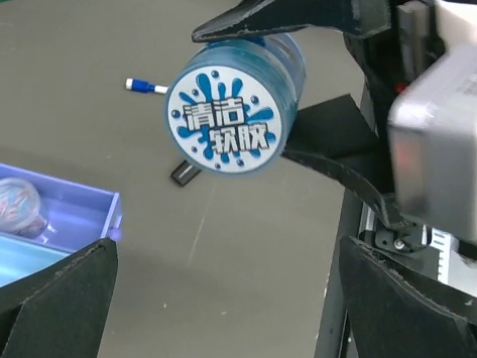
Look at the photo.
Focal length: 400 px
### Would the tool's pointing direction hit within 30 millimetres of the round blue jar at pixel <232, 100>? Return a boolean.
True

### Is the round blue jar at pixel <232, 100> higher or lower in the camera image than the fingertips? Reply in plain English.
In the camera image, the round blue jar at pixel <232, 100> appears higher than the fingertips.

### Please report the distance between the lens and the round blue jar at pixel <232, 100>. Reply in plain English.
About 186 millimetres from the camera.

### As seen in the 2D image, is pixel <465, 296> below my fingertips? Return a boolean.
True.

